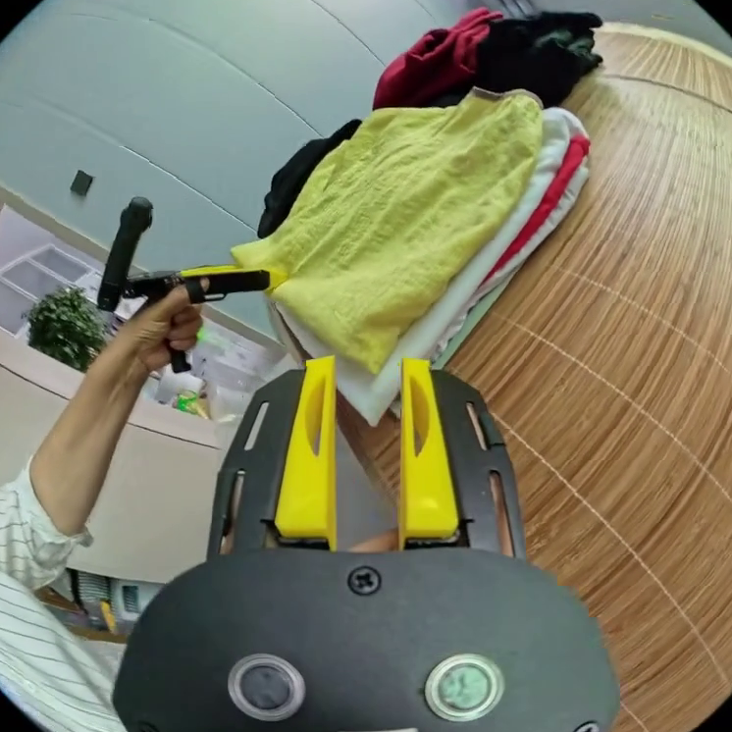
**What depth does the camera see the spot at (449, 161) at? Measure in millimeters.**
Roughly 271 mm.

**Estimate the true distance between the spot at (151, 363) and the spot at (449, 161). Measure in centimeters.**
42.9 cm

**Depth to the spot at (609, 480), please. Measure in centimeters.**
Roughly 14.3 cm.

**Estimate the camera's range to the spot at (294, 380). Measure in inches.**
Close to 4.0 in.

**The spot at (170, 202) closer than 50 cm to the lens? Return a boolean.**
False

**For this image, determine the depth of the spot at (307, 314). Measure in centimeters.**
Its depth is about 31.9 cm.

